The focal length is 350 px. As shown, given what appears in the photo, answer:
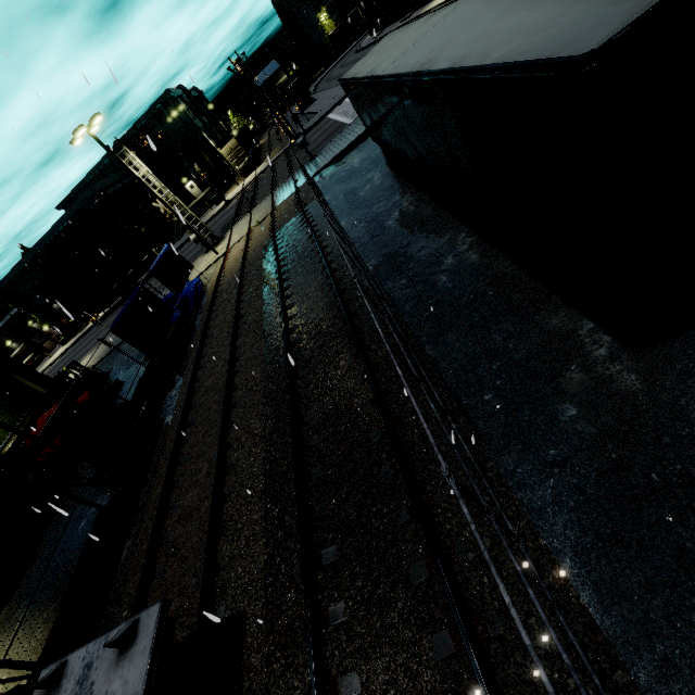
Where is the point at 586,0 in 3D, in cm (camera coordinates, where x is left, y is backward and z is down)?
(-251, -364, -363)

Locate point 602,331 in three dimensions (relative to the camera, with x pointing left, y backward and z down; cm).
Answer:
(-410, -560, -25)

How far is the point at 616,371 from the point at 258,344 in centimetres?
992

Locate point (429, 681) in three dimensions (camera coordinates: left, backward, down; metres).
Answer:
(-0.91, -3.87, 3.72)

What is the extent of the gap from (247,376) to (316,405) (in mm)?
3917

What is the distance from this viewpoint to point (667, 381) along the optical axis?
4.66 m

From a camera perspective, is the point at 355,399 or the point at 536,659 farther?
the point at 355,399

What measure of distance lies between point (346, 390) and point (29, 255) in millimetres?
56412

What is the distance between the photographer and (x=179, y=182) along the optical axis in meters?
55.8

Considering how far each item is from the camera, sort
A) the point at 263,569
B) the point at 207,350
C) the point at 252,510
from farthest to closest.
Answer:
the point at 207,350, the point at 252,510, the point at 263,569

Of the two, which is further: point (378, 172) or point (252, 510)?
point (378, 172)

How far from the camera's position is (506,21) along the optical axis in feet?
16.3

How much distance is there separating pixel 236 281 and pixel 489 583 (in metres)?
17.2

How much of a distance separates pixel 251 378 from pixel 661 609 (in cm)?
973

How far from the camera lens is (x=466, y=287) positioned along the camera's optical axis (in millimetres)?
8164

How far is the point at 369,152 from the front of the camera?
20.0 metres

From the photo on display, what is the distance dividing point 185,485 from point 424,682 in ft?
24.4

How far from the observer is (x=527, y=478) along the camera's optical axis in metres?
4.70

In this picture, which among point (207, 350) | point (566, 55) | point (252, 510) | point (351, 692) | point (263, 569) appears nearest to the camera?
point (566, 55)

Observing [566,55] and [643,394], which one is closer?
[566,55]

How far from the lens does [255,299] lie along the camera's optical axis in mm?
15047

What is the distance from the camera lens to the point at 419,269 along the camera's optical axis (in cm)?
975

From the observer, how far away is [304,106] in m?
59.7
